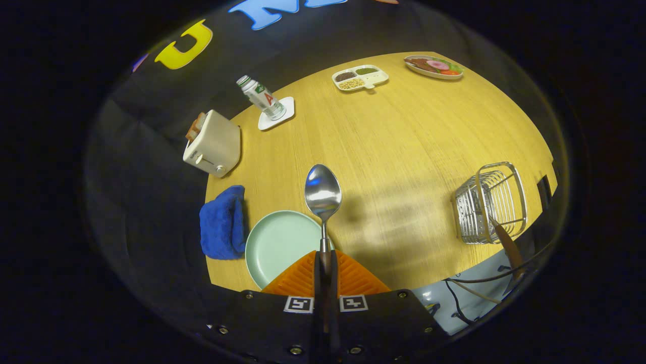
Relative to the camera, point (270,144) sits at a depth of 43.8 centimetres.
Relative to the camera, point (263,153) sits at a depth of 43.4 centimetres.
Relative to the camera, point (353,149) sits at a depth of 32.1 centimetres.
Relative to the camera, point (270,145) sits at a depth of 43.4 centimetres.
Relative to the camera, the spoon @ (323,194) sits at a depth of 15.4 centimetres.
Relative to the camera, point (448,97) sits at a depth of 26.8 centimetres.
